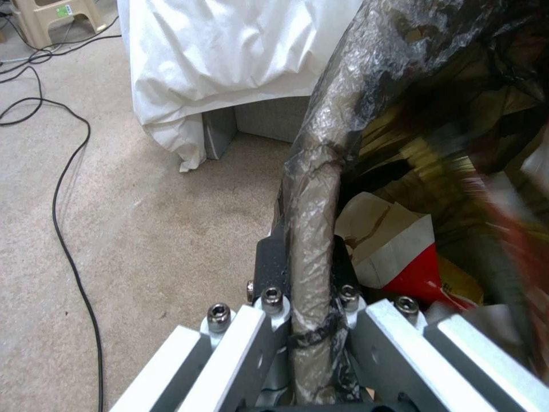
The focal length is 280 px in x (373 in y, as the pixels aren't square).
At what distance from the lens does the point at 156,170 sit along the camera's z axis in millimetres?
744

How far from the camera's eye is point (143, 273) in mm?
565

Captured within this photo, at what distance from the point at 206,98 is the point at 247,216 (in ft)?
0.668

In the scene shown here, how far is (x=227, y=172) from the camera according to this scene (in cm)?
70.7

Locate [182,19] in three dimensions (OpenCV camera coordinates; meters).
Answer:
(-0.159, -0.244, 0.480)

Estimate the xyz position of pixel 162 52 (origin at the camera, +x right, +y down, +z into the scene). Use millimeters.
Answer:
(-204, -213, 507)

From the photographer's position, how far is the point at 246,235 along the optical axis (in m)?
0.589

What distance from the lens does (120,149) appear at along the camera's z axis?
32.36 inches

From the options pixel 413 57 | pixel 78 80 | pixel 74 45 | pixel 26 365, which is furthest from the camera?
pixel 74 45

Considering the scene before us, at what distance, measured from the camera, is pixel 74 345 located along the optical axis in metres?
0.493

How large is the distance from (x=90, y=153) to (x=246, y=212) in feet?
1.773

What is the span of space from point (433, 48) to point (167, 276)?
54.6cm

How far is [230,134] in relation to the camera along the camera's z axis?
75.4 cm

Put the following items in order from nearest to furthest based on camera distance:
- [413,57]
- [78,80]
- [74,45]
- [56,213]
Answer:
1. [413,57]
2. [56,213]
3. [78,80]
4. [74,45]

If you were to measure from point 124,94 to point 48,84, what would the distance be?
1.322 feet

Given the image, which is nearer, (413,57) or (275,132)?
(413,57)

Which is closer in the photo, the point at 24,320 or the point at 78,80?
the point at 24,320

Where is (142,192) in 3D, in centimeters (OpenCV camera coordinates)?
(-33.3, -2.9, 70.3)

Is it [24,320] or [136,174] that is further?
[136,174]

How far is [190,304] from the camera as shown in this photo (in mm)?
514

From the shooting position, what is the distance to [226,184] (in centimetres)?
68.3

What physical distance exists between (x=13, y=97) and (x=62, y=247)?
81.7 cm

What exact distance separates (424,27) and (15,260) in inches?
32.27
